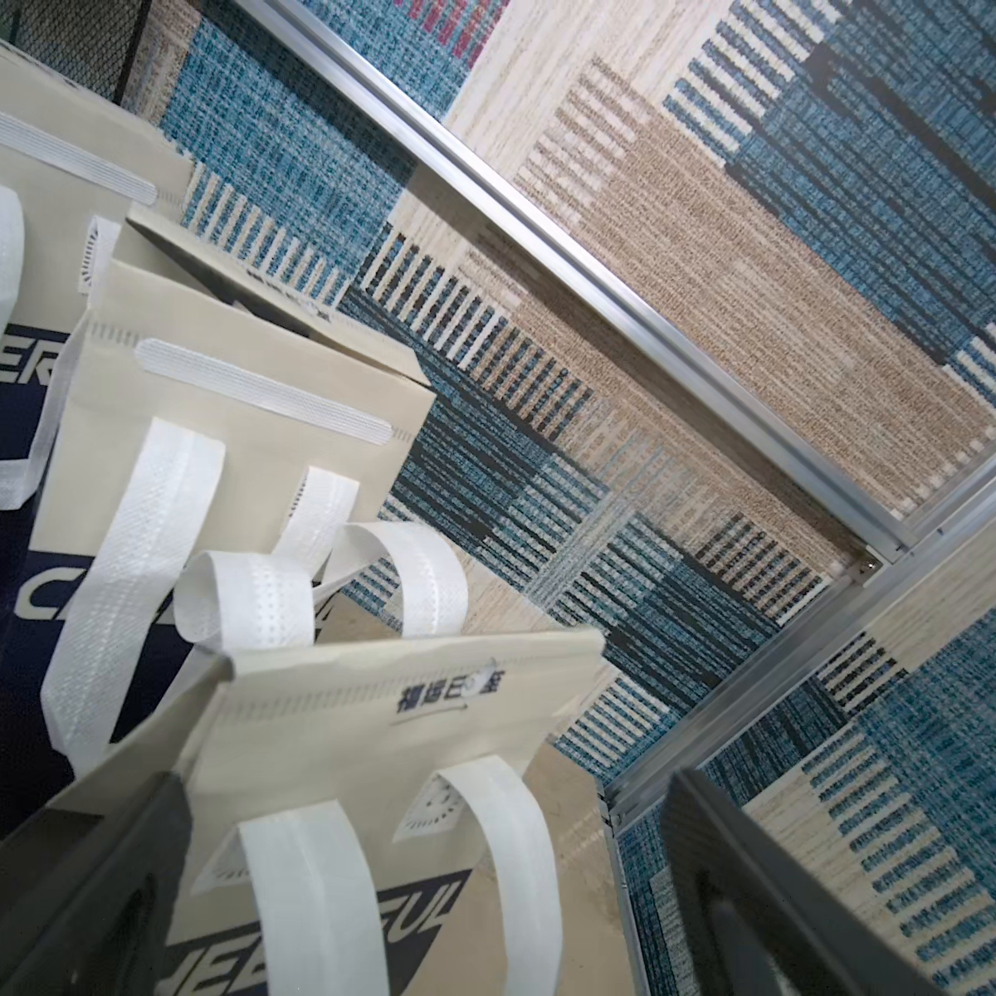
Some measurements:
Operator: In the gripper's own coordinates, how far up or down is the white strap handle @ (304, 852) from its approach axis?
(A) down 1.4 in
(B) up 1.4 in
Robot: (A)
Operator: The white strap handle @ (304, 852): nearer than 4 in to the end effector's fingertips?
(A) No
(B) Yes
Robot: (B)
